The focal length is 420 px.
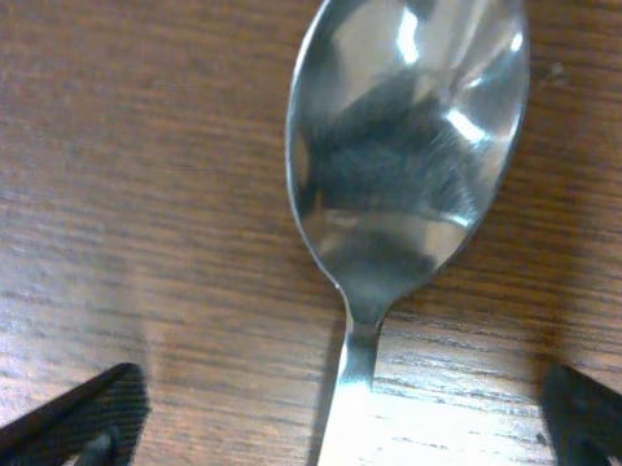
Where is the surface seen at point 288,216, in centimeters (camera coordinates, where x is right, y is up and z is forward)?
(-0.5, 0.4, 9.4)

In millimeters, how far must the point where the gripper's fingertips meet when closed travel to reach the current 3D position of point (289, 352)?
14

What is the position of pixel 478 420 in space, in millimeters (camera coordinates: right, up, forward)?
(40, -45, 98)

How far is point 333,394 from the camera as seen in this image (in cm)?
10.1

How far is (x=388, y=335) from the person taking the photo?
0.096 meters

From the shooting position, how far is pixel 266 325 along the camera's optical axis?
10.0 centimetres

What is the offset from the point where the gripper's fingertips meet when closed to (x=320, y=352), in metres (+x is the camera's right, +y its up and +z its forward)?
(-0.004, 0.006, 0.005)

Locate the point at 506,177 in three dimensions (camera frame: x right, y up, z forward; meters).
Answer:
(0.042, 0.012, 0.087)

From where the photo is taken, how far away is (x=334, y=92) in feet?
0.259

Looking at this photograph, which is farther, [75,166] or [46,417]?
[75,166]

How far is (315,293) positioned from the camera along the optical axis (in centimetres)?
9.7

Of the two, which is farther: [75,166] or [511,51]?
[75,166]

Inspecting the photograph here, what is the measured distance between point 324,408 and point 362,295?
0.033 m

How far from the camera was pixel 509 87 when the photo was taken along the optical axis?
75mm

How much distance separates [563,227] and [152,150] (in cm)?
9.2

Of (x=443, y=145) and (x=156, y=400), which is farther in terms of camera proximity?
(x=156, y=400)

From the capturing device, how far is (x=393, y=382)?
0.099m

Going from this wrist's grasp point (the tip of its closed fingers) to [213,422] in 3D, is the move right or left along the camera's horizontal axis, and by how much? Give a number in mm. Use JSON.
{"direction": "left", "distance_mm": 30}

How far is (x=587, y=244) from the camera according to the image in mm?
87

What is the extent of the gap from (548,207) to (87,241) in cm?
10.4

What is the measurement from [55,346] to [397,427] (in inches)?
3.38

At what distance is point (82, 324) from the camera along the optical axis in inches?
4.13

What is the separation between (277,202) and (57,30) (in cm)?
5.9

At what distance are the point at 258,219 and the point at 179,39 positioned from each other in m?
0.041
